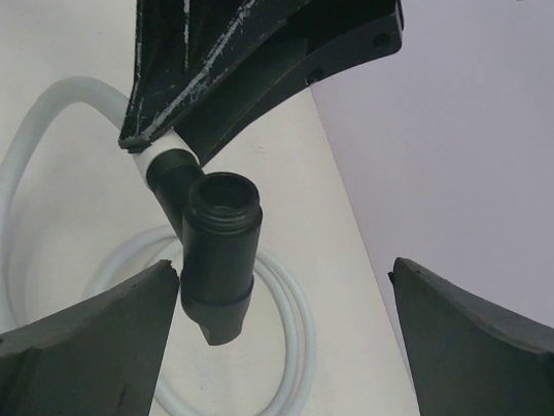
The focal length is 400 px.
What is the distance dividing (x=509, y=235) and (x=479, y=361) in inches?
22.70

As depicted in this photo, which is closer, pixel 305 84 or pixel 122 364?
pixel 122 364

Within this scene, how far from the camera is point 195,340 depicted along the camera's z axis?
399 millimetres

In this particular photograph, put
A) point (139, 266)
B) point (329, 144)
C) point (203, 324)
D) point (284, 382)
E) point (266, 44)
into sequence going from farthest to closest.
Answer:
1. point (329, 144)
2. point (284, 382)
3. point (139, 266)
4. point (266, 44)
5. point (203, 324)

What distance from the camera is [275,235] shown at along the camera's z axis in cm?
57.4

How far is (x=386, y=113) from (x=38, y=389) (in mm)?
774

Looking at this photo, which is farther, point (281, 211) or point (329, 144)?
point (329, 144)

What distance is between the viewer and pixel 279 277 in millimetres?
513

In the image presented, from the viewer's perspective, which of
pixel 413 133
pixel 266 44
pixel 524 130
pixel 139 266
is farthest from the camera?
pixel 413 133

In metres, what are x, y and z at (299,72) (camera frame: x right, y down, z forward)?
(0.010, -0.060, 0.181)

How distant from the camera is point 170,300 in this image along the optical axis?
0.14 m

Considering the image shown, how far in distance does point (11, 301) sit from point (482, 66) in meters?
0.70

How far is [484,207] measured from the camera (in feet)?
1.99

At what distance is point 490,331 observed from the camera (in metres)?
0.08

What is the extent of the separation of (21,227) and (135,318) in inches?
11.25

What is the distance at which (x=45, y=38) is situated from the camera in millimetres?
457

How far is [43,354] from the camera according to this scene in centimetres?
7.1

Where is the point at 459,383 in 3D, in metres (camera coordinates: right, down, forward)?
(0.043, 0.041, 0.091)

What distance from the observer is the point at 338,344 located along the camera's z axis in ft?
1.81

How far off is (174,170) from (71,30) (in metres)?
0.45

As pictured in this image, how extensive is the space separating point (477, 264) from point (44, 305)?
564mm

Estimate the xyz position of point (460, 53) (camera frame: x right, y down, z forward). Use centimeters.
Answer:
(31.4, -26.4, 68.2)

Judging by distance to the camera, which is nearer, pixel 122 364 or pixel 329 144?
pixel 122 364
